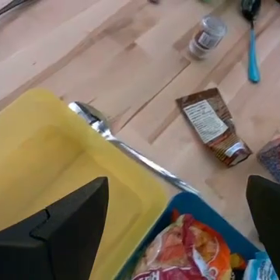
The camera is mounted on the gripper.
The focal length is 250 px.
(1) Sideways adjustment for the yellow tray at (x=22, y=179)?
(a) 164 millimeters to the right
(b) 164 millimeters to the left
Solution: (b)
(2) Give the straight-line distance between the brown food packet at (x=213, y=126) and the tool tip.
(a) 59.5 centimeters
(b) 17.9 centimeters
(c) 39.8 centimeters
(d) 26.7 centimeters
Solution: (d)
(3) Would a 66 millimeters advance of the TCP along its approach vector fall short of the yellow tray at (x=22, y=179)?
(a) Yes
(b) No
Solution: (a)
